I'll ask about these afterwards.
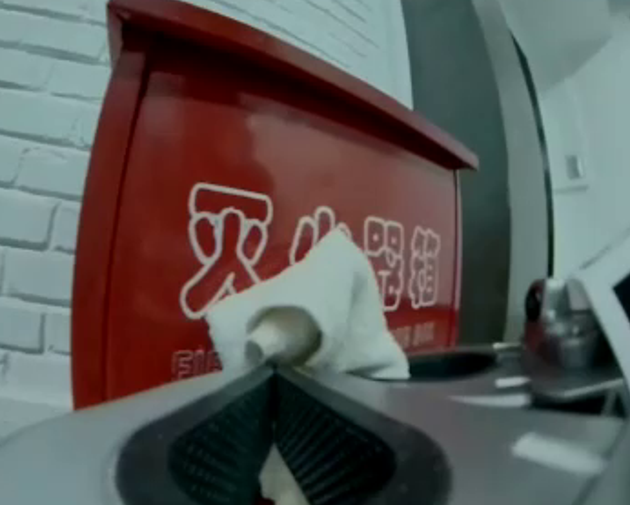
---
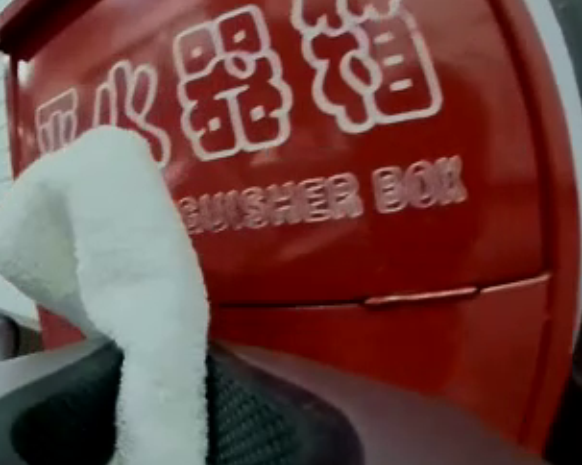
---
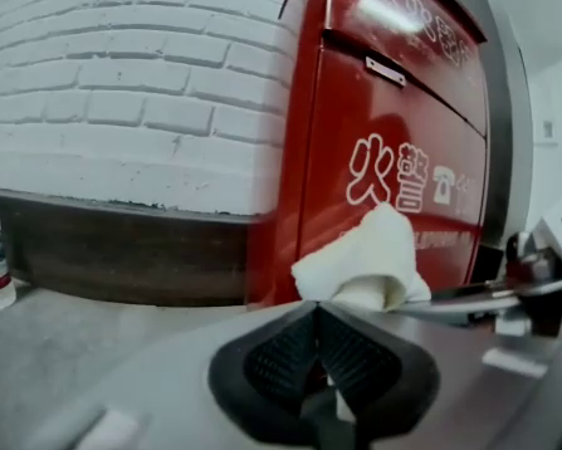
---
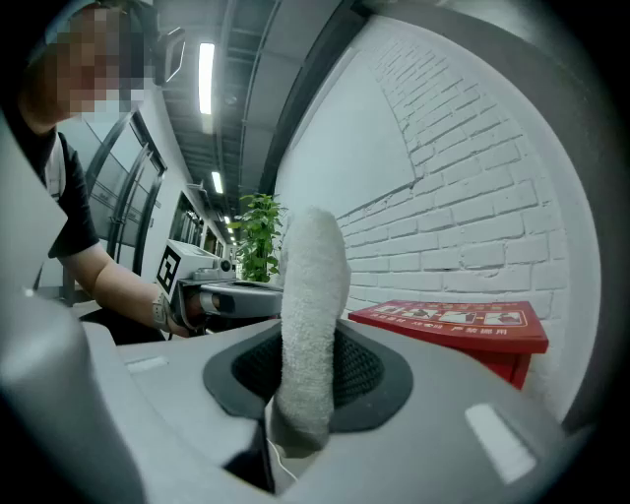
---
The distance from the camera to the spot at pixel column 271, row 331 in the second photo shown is 14cm.
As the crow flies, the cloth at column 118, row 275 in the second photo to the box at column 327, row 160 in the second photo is 9cm.
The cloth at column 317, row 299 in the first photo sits 12cm from the camera.
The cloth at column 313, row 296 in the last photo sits 9cm from the camera.
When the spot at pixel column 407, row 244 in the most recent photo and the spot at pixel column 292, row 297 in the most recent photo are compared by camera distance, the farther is the spot at pixel column 407, row 244 in the most recent photo.
